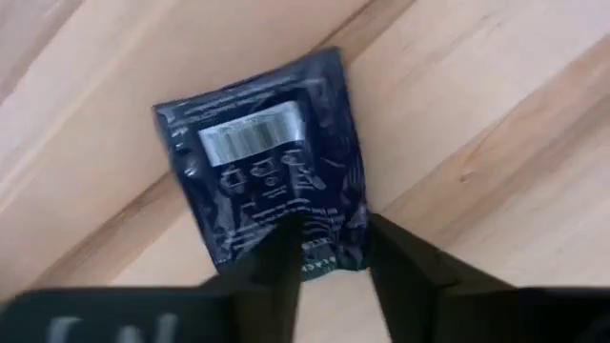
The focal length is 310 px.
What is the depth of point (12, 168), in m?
0.107
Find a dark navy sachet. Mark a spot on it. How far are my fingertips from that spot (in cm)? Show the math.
Where the fingertips would meet: pixel (336, 228), depth ≈ 11.0 cm
Dark navy sachet: pixel (262, 156), depth ≈ 9.0 cm
Ahead = object depth - fingertip depth = 9.0 - 11.0 = -2.0 cm
Right of the fingertips ≈ -2.3 cm
Down from the fingertips ≈ -2.4 cm
Distance = √(ahead² + right² + down²) = √((-2.0)² + (-2.3)² + (-2.4)²) = 3.9 cm
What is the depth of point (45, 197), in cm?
10.9
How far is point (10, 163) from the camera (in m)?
0.106
